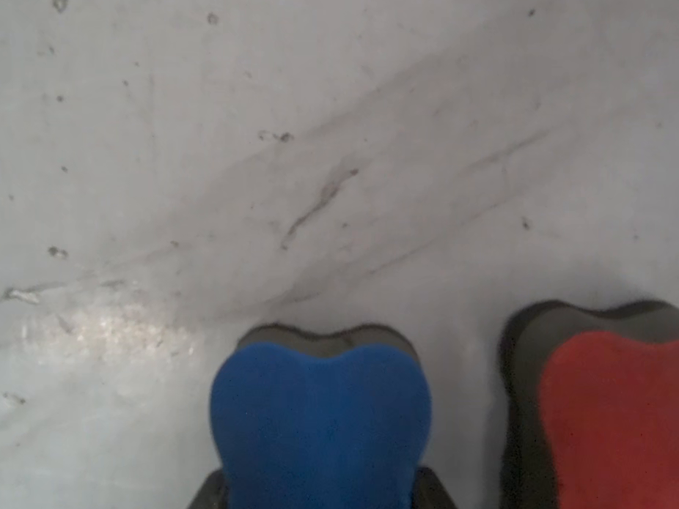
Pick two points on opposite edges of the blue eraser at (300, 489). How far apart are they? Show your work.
Actual size ≈ 2.9 cm
Edge pixels: (227, 489), (411, 489)
Size in the image = 411 − 227 = 184 px
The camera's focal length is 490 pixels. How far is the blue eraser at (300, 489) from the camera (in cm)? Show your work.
Depth = focal length × actual size / size in the image = 490 × 2.9 / 184 = 7.7 cm
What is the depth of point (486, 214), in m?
0.093
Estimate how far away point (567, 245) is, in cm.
9.4
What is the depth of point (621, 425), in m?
0.077
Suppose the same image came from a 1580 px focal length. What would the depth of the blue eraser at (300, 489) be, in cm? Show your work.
Depth = focal length × actual size / size in the image = 1580 × 2.9 / 184 = 24.9 cm
